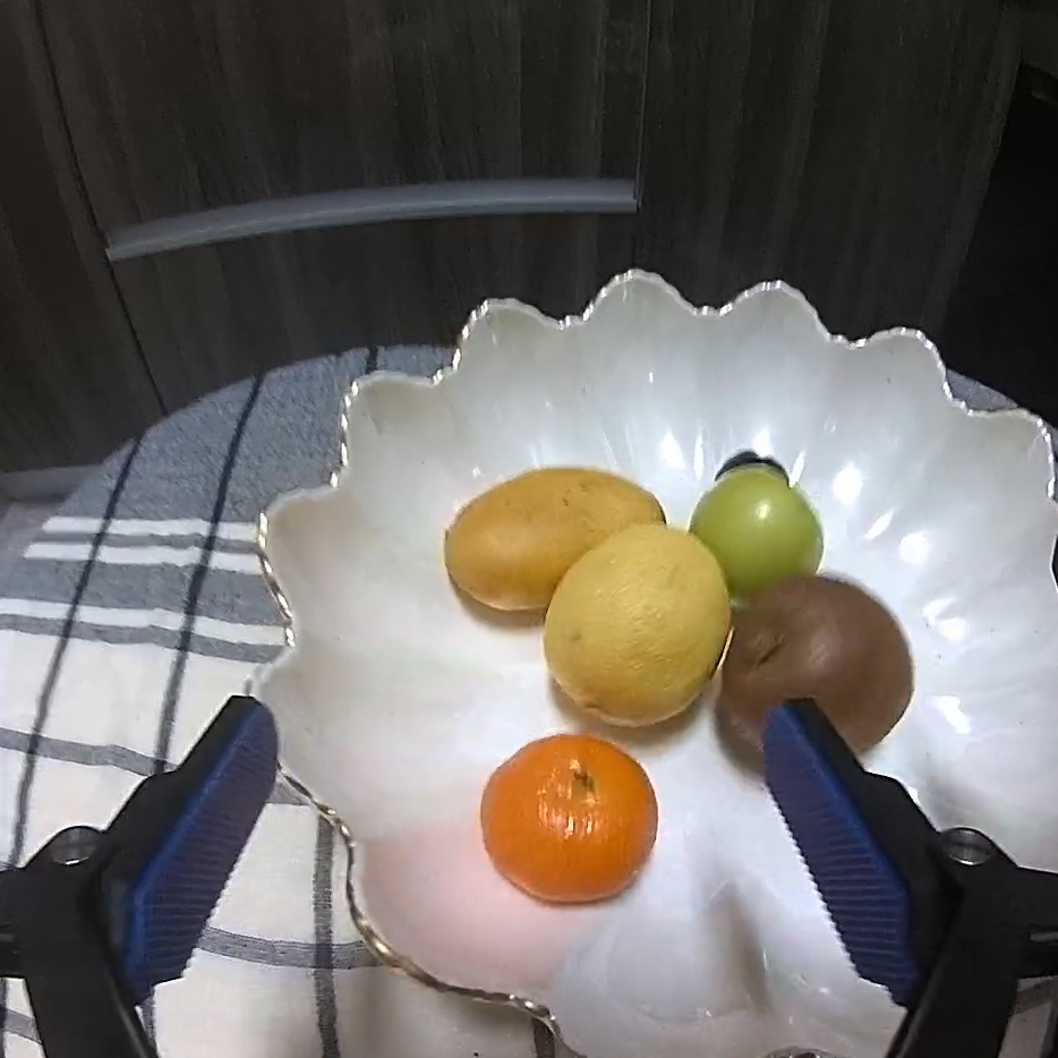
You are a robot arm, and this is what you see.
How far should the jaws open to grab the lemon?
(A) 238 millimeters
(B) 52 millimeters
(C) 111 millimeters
(B)
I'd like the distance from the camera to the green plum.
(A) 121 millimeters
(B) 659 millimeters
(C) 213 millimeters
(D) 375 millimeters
(C)
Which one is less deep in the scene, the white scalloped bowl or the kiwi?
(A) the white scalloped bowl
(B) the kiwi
(B)
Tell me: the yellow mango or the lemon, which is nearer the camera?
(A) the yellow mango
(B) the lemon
(B)
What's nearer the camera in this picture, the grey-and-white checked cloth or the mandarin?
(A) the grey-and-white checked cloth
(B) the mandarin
(B)
